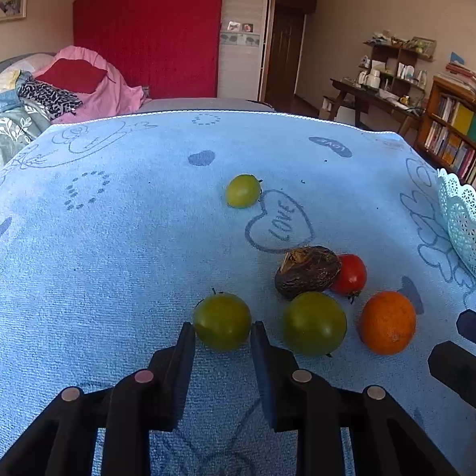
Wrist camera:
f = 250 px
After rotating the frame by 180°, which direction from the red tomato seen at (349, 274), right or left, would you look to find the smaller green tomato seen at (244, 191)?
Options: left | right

right

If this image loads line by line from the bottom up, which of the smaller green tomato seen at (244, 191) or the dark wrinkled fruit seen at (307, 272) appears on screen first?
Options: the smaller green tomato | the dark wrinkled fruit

the dark wrinkled fruit

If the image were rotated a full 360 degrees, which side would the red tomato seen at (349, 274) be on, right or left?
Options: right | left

right

